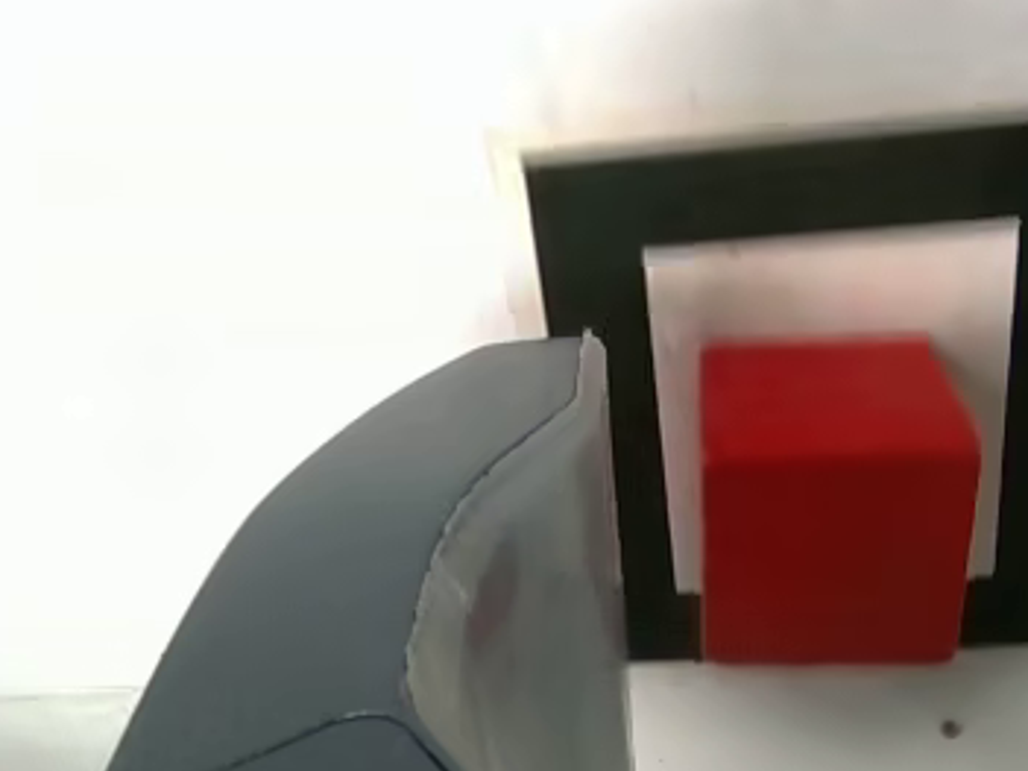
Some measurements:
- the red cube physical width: 4.0 cm
